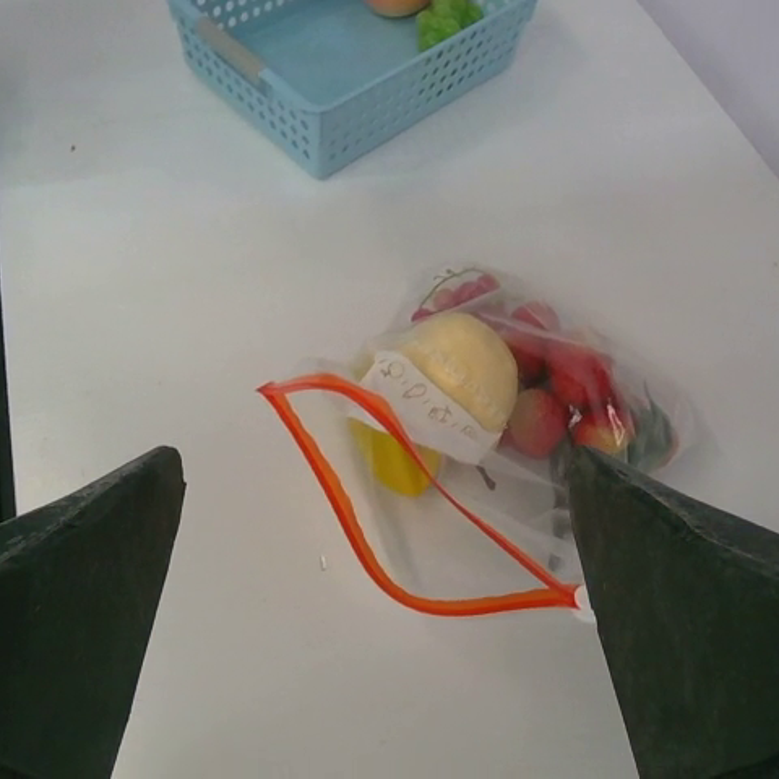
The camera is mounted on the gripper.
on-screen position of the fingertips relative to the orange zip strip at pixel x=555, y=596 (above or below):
Above.
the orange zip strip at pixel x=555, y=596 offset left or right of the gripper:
84 millimetres to the right.
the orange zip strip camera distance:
297 millimetres.
